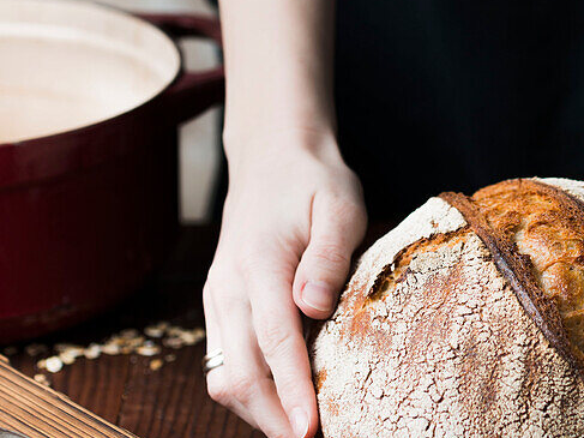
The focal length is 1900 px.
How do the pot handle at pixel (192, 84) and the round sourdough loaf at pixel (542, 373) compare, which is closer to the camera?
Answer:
The round sourdough loaf.
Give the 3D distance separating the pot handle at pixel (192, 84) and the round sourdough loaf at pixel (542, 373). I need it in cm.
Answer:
About 36 cm.
